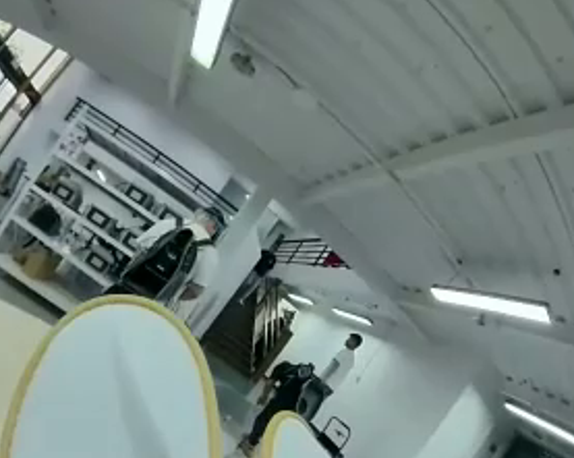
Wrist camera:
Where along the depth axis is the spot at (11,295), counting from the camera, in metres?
About 2.134 m.

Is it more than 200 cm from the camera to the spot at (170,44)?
Yes.

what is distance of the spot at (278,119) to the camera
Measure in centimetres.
That's 324.9 cm.

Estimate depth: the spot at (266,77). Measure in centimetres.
I'd say 279.7 cm.

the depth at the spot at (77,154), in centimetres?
About 276.6 cm.

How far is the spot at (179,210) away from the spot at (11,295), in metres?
About 1.930 m.

